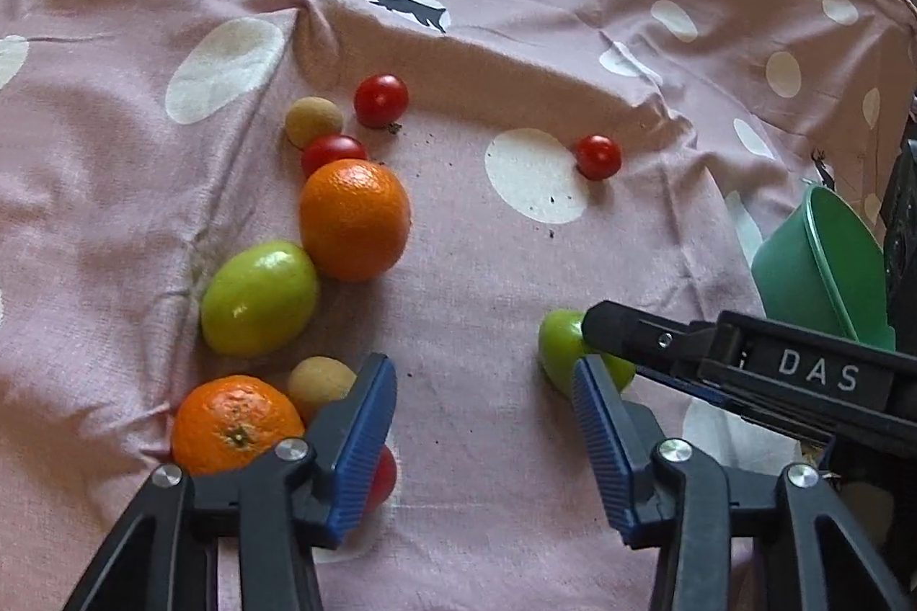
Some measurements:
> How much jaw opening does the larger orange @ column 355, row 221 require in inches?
1.6
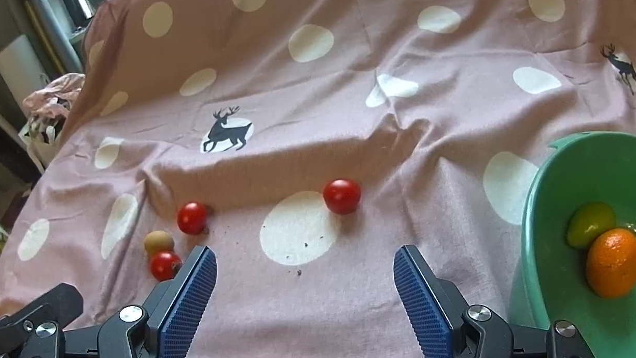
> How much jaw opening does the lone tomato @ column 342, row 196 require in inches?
1.2
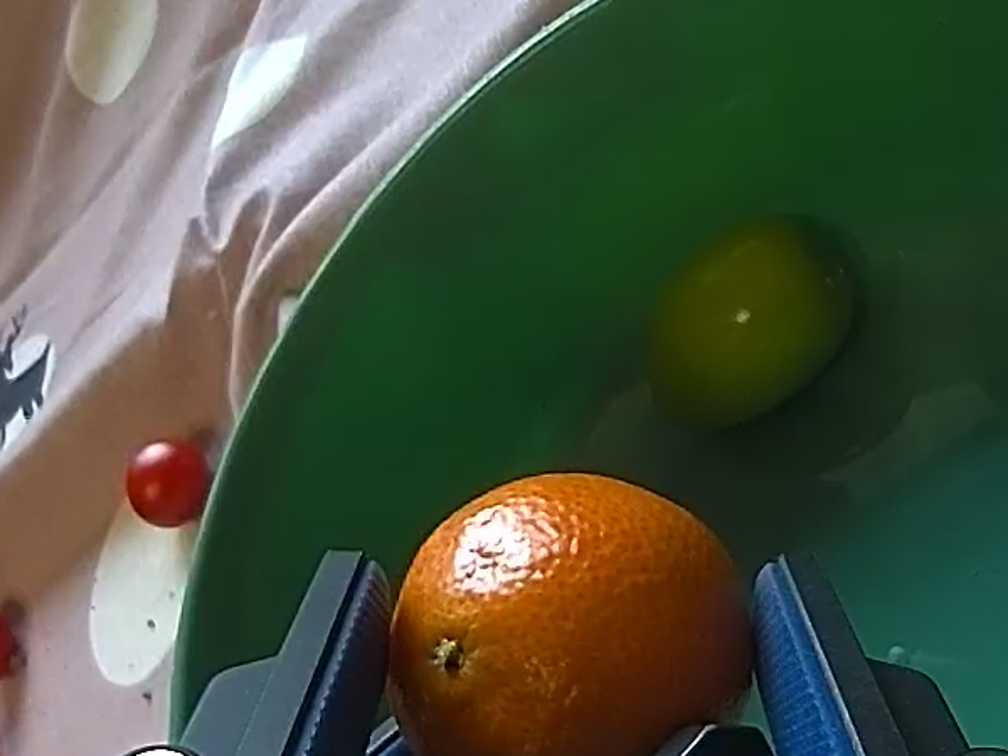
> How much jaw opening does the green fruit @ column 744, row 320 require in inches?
1.8
